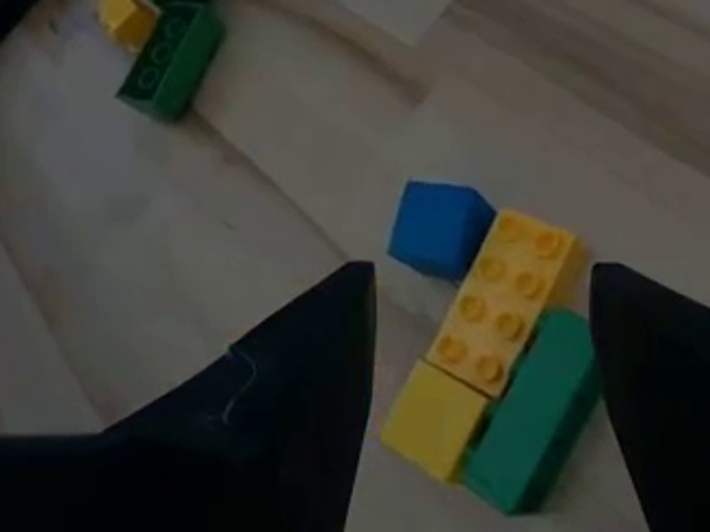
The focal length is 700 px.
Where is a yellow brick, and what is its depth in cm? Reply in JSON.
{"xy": [442, 409], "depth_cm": 23.4}
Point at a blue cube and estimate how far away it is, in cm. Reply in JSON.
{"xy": [446, 215], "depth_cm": 26.3}
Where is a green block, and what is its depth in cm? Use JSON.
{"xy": [524, 448], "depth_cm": 21.7}
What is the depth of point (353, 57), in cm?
35.5
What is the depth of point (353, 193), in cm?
32.2
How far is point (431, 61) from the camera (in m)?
0.33
